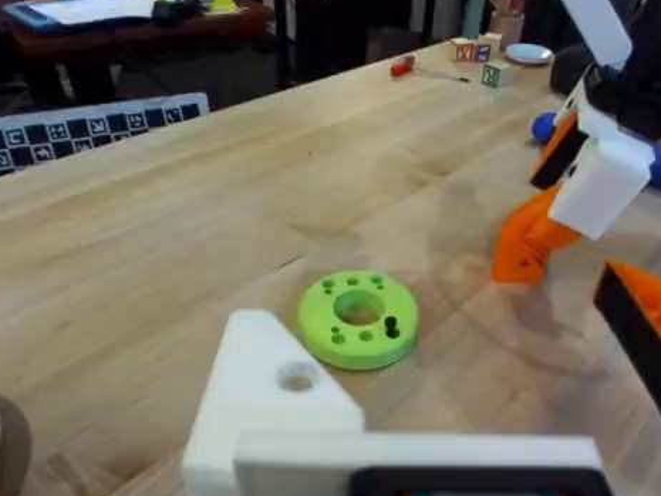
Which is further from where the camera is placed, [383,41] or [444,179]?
[383,41]

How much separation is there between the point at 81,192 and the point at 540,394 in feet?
1.537

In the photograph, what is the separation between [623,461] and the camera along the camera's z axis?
0.302 meters

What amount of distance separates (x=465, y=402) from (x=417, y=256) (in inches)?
6.12

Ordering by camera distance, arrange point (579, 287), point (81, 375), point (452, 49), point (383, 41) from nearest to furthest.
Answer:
point (81, 375) < point (579, 287) < point (452, 49) < point (383, 41)

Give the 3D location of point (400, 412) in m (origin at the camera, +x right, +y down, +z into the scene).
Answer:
(0.045, 0.106, 0.331)

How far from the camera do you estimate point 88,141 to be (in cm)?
151.2

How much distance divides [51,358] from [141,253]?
12.1 centimetres

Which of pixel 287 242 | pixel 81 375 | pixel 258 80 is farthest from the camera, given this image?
pixel 258 80

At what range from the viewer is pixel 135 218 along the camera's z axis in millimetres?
508

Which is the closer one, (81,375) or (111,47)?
(81,375)

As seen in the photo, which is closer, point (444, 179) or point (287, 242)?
point (287, 242)

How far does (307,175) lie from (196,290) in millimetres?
206

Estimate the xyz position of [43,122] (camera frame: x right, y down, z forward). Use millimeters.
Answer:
(-778, -340, 1458)

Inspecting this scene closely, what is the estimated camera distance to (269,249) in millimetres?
467

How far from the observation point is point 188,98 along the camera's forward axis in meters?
1.577

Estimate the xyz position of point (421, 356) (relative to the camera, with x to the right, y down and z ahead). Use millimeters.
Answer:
(66, 78, 368)

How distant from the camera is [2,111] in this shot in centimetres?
262.5

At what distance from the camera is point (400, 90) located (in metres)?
0.782

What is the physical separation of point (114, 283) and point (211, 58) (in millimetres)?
3336

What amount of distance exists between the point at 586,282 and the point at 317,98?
462 millimetres

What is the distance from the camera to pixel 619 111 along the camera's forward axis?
29.2 centimetres

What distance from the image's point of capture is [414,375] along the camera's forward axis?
1.161 ft
